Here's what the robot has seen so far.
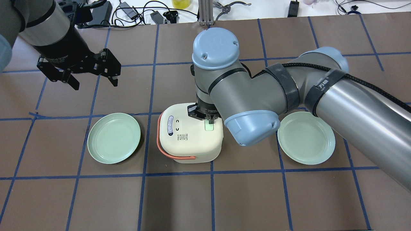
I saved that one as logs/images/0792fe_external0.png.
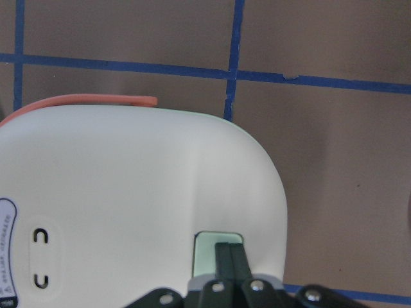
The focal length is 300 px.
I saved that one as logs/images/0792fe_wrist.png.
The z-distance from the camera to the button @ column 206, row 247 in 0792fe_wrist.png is 16.4 cm.
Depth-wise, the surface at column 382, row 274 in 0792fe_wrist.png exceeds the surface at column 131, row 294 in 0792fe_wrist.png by 17.3 cm.
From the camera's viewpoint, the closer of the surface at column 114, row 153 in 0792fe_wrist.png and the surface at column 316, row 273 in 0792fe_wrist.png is the surface at column 114, row 153 in 0792fe_wrist.png.
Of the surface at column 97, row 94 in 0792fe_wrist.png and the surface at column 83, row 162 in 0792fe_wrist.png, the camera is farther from the surface at column 97, row 94 in 0792fe_wrist.png.
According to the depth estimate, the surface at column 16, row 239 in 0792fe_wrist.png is 17.3 cm from the camera.
